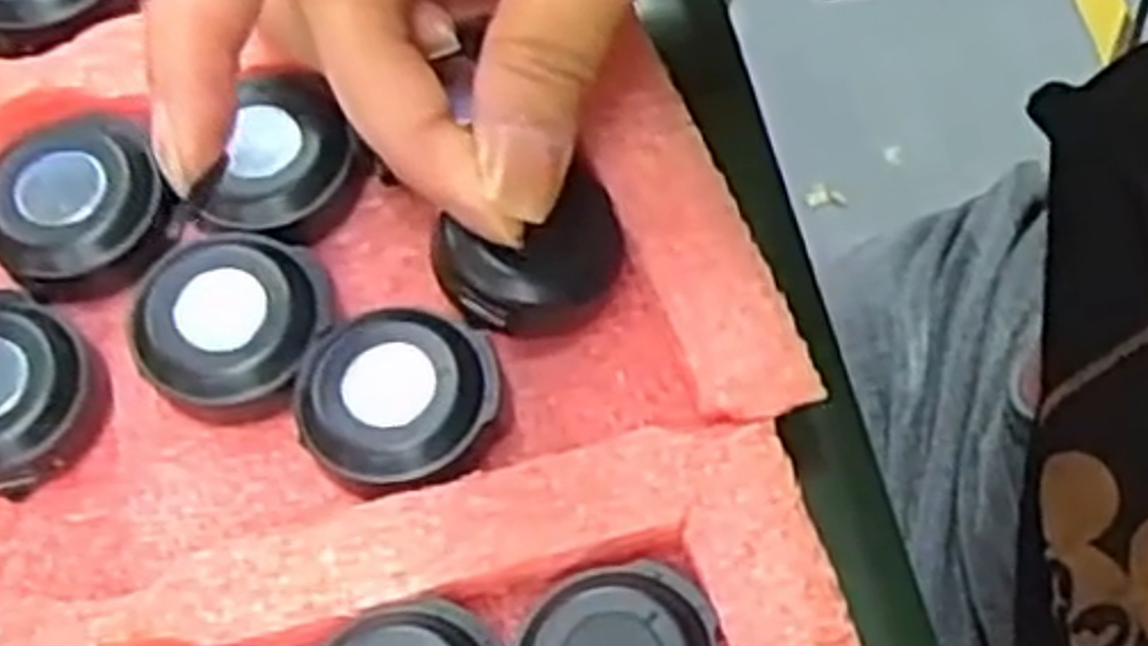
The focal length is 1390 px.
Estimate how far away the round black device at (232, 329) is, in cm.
21.8
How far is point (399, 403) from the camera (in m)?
0.207
